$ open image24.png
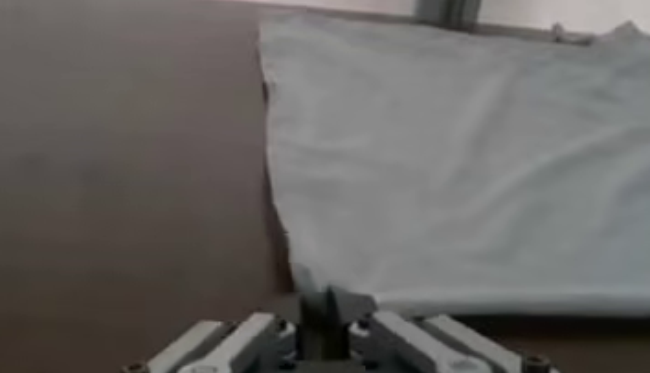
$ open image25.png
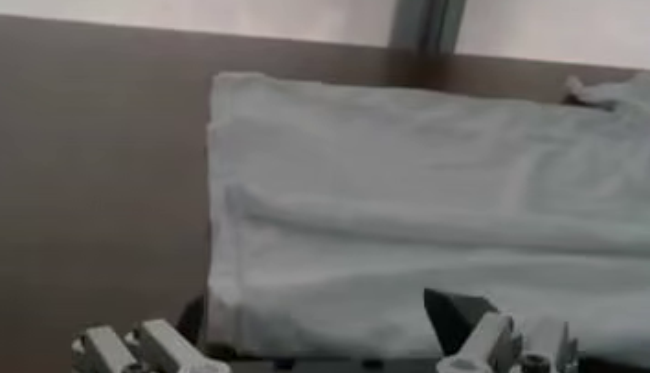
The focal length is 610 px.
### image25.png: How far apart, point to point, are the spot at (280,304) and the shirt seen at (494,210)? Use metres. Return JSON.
{"estimate_m": 0.158}

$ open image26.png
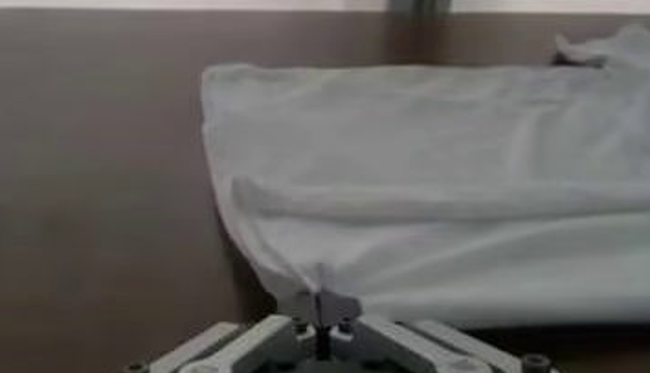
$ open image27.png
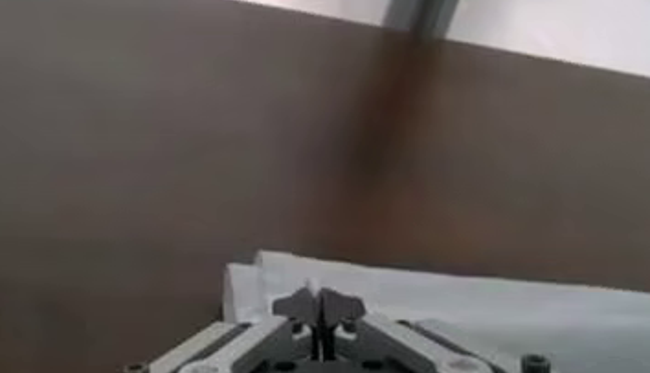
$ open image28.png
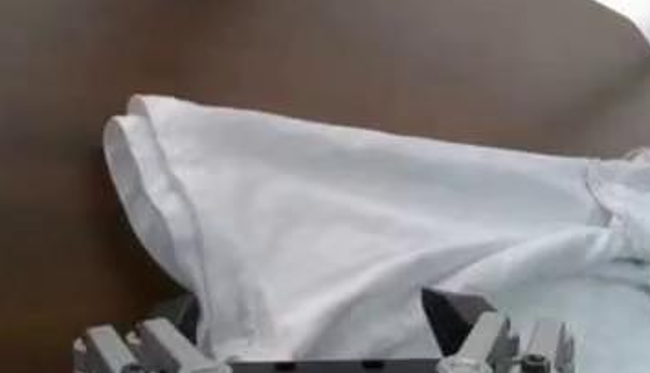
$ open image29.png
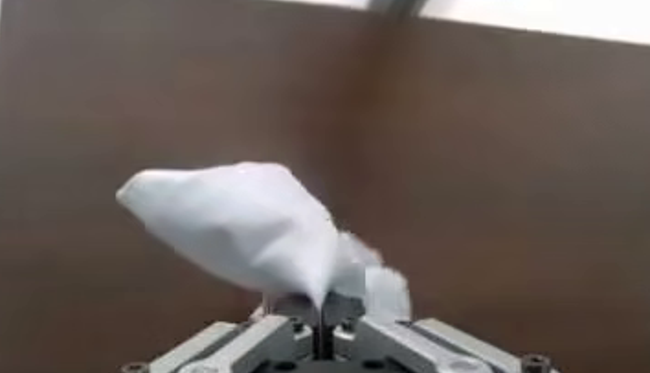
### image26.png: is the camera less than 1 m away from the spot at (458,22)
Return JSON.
{"estimate": true}

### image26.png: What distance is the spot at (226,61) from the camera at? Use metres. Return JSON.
{"estimate_m": 0.532}

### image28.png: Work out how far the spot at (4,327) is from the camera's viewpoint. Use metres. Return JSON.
{"estimate_m": 0.189}

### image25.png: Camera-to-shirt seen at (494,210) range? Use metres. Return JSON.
{"estimate_m": 0.366}

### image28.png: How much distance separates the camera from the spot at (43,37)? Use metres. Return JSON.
{"estimate_m": 0.258}

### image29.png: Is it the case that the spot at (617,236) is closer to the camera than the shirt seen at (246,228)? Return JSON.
{"estimate": false}

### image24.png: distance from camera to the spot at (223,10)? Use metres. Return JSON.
{"estimate_m": 0.627}

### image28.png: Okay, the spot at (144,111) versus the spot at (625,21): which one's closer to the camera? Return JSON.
{"estimate": "spot at (144,111)"}

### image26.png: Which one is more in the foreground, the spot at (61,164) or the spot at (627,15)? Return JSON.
{"estimate": "spot at (61,164)"}

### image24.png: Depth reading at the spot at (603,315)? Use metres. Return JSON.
{"estimate_m": 0.268}

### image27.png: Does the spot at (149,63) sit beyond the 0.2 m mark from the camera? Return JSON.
{"estimate": true}

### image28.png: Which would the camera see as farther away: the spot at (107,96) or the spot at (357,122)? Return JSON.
{"estimate": "spot at (357,122)"}

